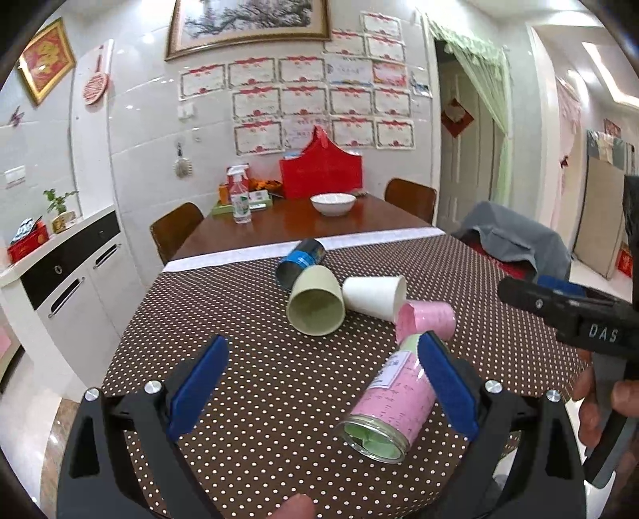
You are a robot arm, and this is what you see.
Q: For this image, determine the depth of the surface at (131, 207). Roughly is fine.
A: 46 in.
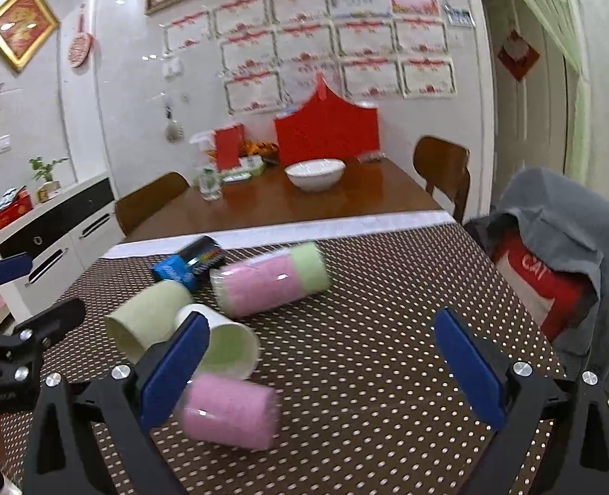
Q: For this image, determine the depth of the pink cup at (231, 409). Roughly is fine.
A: 7 in.
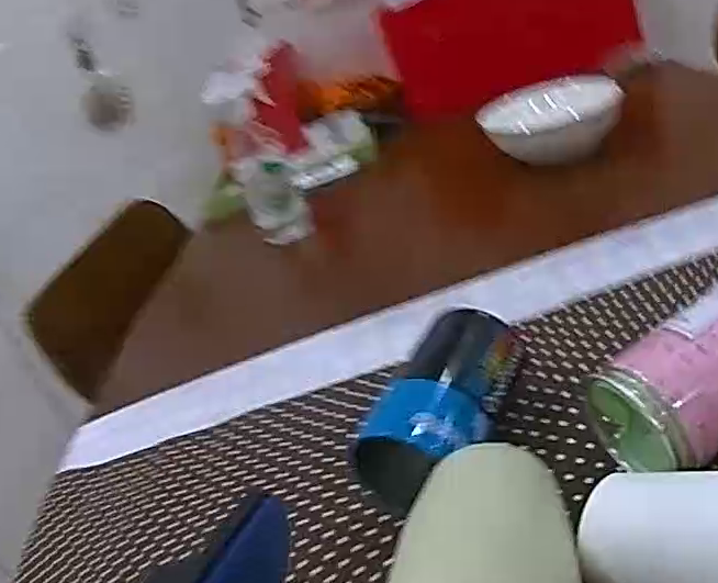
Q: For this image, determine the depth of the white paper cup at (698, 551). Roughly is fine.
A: 8 in.
